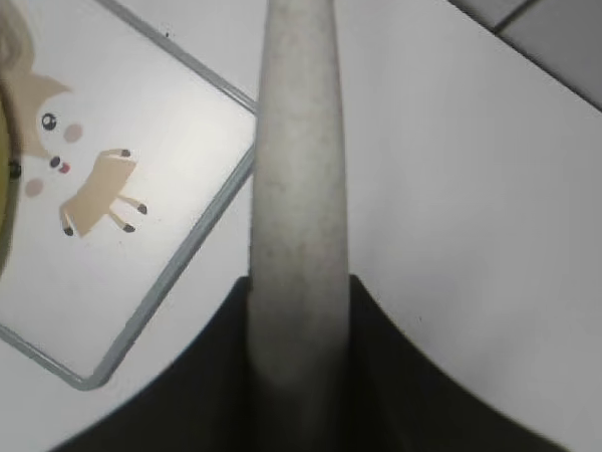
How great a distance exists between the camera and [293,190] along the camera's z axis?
0.093 m

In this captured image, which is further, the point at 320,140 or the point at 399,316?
the point at 399,316

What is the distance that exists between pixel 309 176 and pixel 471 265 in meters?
0.283

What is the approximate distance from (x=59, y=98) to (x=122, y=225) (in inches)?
3.67

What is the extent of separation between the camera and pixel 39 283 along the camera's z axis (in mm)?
333

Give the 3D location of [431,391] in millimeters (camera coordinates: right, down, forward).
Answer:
(19, 24, 72)

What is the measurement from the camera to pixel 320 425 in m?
0.092

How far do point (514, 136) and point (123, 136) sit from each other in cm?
26.9

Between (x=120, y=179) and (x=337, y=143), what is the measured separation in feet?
0.877

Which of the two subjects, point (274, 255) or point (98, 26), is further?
point (98, 26)

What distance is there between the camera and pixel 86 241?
1.091 ft

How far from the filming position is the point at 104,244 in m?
0.333

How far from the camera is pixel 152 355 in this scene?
343 mm

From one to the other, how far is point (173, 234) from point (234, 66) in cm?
12.2

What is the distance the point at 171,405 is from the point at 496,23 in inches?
13.99

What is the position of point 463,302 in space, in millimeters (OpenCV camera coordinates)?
(114, 54, 349)

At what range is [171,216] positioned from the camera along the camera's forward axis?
33.3cm

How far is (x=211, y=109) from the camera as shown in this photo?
33.1 centimetres

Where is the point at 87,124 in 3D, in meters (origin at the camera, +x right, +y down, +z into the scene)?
(-0.142, -0.068, 0.329)

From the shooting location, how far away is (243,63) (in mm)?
335

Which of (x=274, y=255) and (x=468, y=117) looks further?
(x=468, y=117)
